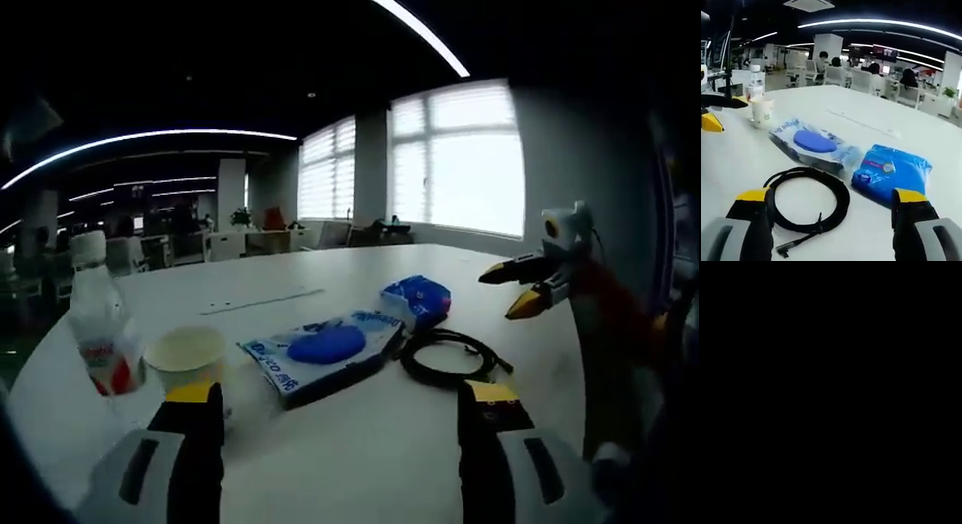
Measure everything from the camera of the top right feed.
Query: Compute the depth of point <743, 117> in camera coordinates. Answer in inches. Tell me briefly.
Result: Seen from the camera, point <743, 117> lies at a depth of 17.3 inches.
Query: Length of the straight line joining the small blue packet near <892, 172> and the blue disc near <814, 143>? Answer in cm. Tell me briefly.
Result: The small blue packet near <892, 172> and the blue disc near <814, 143> are 18.0 centimetres apart.
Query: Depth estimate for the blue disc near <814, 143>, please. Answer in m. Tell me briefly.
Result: The blue disc near <814, 143> is at a depth of 0.321 metres.
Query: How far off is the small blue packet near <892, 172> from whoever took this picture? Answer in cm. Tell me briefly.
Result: The camera is separated from the small blue packet near <892, 172> by 21.5 centimetres.
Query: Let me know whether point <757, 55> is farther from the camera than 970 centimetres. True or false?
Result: false
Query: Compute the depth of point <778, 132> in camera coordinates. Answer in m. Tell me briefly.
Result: The distance from the camera to point <778, 132> is 0.351 metres.
